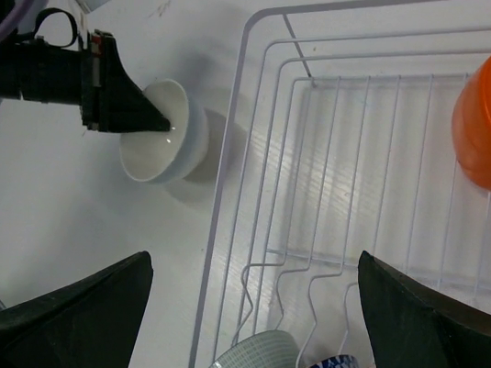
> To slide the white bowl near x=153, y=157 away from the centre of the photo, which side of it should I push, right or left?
right
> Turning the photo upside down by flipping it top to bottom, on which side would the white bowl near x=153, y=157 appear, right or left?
left
